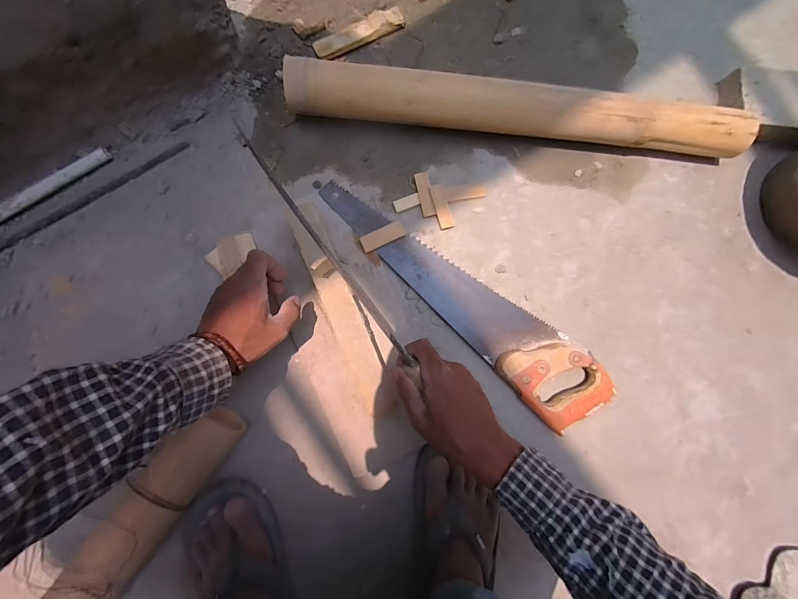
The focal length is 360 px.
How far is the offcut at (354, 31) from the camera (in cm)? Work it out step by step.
Edges: (314, 52), (402, 14)
Physical span ≈ 14.5 cm
Apparent span = sqrt((402 - 314)^2 + (52 - 14)^2) = 96 px
Depth = focal length * physical span / apparent span = 360 * 14.5 / 96 = 54.4 cm
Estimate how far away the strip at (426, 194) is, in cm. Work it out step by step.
Edges: (419, 172), (429, 217)
Physical span ≈ 6.6 cm
Apparent span = sqrt((429 - 419)^2 + (217 - 172)^2) = 46 px
Depth = focal length * physical span / apparent span = 360 * 6.6 / 46 = 51.7 cm
